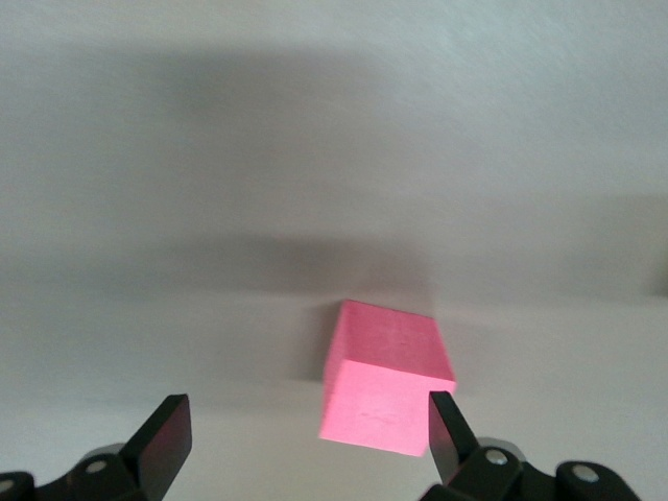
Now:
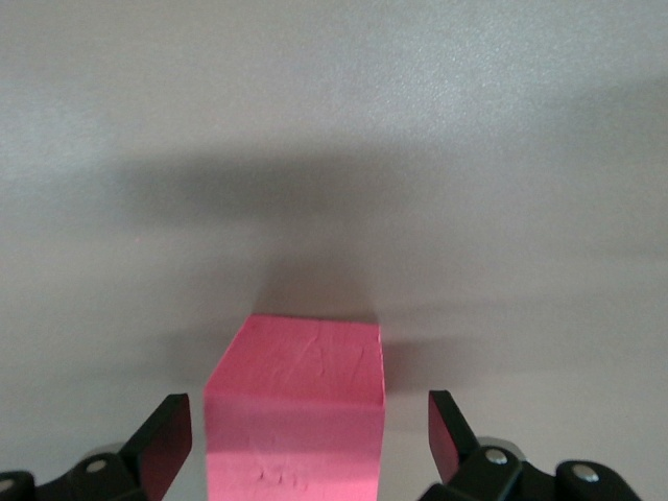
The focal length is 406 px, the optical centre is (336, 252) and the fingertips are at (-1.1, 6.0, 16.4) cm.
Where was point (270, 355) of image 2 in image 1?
[373, 335]
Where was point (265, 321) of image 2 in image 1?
[358, 307]
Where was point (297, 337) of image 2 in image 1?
[385, 323]
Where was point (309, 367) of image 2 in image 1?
[401, 347]
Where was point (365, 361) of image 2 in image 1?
[436, 348]
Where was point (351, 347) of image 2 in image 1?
[424, 336]
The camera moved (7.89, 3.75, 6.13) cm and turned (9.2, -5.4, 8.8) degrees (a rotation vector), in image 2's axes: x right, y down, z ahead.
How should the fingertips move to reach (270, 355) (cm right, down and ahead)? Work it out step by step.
In image 1: (373, 335)
Lens distortion: small
Corrected for the turn = (373, 335) rotated by (-9.2, 5.4, -8.8) degrees = (433, 397)
Shift in x = 433 - 270 = 163 px
Pixels from centre = 433 - 336 = 97 px
Depth = (focal length · move right - pixels from centre · move ahead) / shift = (406 · 7.89 - 97 · 6.13) / 163 = (3203.34 - 594.61) / 163 = 2608.73 / 163 = 16.0 cm
Right of the camera = (x - centre x) · depth / focal length = (270 - 336) · 16.0 / 406 = -2.6 cm
Down from the camera = (y - centre y) · depth / focal length = (355 - 252) · 16.0 / 406 = 4.1 cm
From the fingertips = (right, down, depth) - fingertips = (-2.6, 4.1, 16.0) - (-1.1, 6.0, 16.4) = (-1.5, -1.9, -0.4) cm
Is that point where the fingertips would close? no
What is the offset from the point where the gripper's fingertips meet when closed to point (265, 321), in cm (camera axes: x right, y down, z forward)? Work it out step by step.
In image 1: (358, 307)
Lens distortion: small
Corrected for the turn = (358, 307) rotated by (-9.2, 5.4, -8.8) degrees = (412, 369)
Shift in x = 412 - 265 = 147 px
Pixels from centre = 412 - 336 = 76 px
Depth = (focal length · move right - pixels from centre · move ahead) / shift = (406 · 7.89 - 76 · 6.13) / 147 = (3203.34 - 465.88) / 147 = 2737.46 / 147 = 18.6 cm
Right of the camera = (x - centre x) · depth / focal length = (265 - 336) · 18.6 / 406 = -3.3 cm
Down from the camera = (y - centre y) · depth / focal length = (321 - 252) · 18.6 / 406 = 3.2 cm
From the fingertips = (right, down, depth) - fingertips = (-3.3, 3.2, 18.6) - (-1.1, 6.0, 16.4) = (-2.2, -2.8, 2.2) cm
Is that point where the fingertips would close? no
